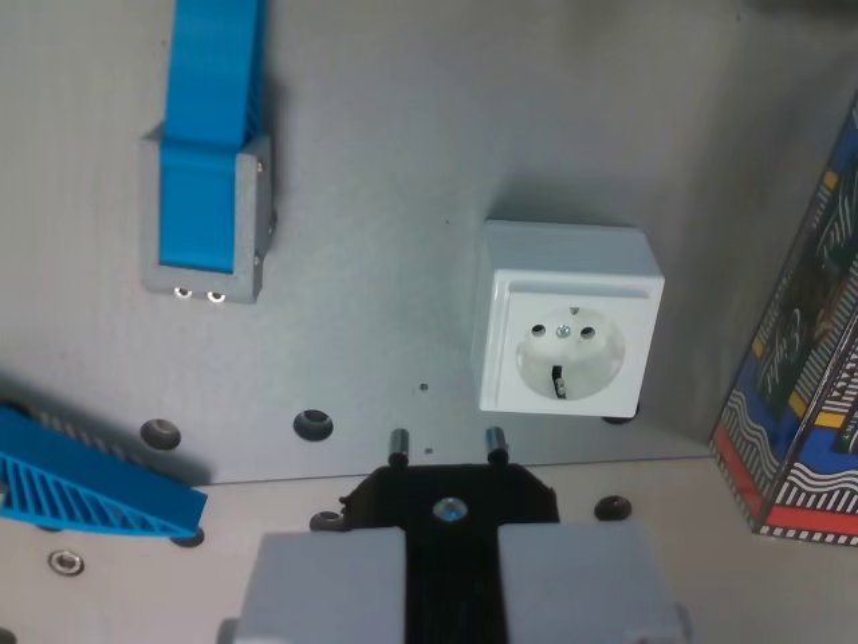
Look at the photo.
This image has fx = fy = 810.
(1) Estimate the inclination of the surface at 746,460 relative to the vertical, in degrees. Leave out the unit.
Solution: 2
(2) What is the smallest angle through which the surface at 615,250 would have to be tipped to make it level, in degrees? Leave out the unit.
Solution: 89
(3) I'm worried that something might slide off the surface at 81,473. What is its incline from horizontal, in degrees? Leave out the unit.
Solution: 89
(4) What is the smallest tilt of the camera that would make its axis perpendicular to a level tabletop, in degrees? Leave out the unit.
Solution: 29
